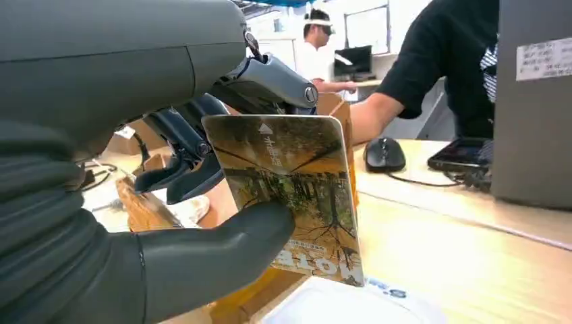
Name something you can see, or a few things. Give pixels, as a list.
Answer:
- card (290,196)

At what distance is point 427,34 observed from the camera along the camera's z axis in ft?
1.716
